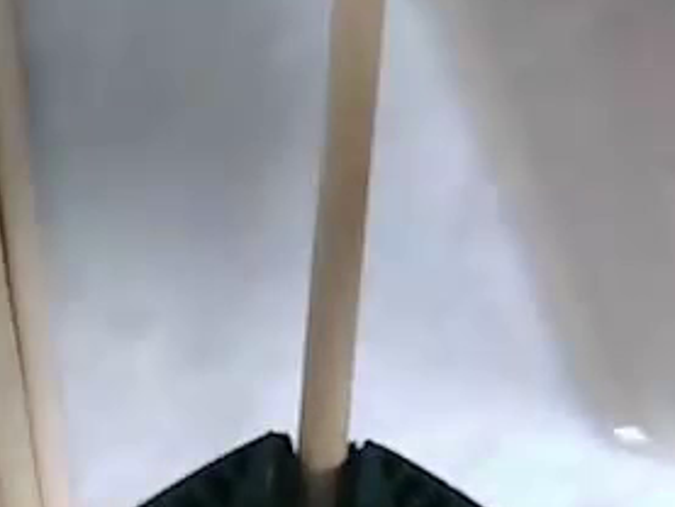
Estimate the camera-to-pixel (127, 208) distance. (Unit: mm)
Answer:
180 millimeters
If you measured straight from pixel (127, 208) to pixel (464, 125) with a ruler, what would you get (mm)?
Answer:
58 millimeters
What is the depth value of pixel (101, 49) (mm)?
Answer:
180 millimeters
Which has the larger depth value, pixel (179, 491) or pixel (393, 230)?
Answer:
pixel (393, 230)
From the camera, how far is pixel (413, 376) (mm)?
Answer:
187 millimeters
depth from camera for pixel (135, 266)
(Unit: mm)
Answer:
180 millimeters
